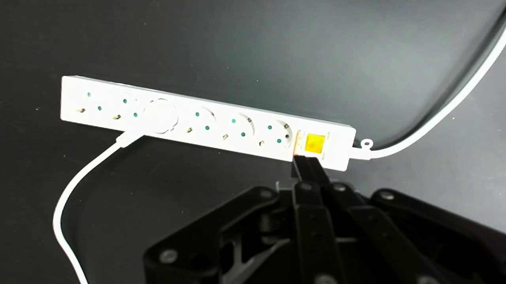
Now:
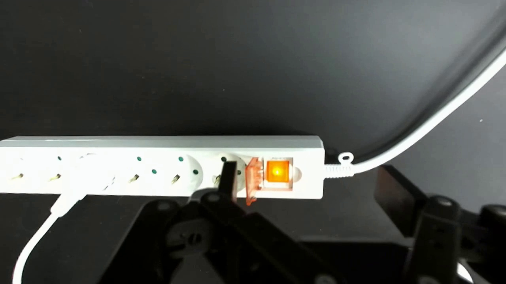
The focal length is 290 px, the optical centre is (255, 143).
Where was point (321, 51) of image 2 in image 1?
[349, 60]
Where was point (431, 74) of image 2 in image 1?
[432, 84]
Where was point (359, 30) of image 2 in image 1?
[380, 47]
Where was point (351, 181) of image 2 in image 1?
[366, 169]
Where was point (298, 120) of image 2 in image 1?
[327, 114]
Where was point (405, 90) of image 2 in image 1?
[413, 96]
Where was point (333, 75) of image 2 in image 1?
[358, 80]
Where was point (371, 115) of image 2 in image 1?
[385, 114]
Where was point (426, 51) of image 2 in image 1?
[429, 67]
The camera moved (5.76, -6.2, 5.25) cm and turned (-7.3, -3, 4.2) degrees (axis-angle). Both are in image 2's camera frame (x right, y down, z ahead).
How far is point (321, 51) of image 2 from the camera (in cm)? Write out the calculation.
Match in image 1: (349, 60)
Lens distortion: small
Without the rotation = (349, 60) rotated by (7.3, 3, -4.2) degrees = (363, 8)
Parallax in y = 8 - 51 = -43 px
Pixels from centre = 8 - 143 = -135 px
Depth = (focal length × move down - pixels from centre × move ahead) / parallax = (290 × (-6.2) - (-135) × 5.25) / (-43) = (-1798 - (-708.75)) / (-43) = -1089.25 / (-43) = 25.3 cm
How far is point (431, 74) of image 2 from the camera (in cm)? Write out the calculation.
Match in image 1: (432, 84)
Lens distortion: small
Without the rotation = (432, 84) rotated by (7.3, 3, -4.2) degrees = (454, 27)
Parallax in y = 27 - 74 = -47 px
Pixels from centre = 27 - 143 = -116 px
Depth = (focal length × move down - pixels from centre × move ahead) / parallax = (290 × (-6.2) - (-116) × 5.25) / (-47) = (-1798 - (-609)) / (-47) = -1189 / (-47) = 25.3 cm
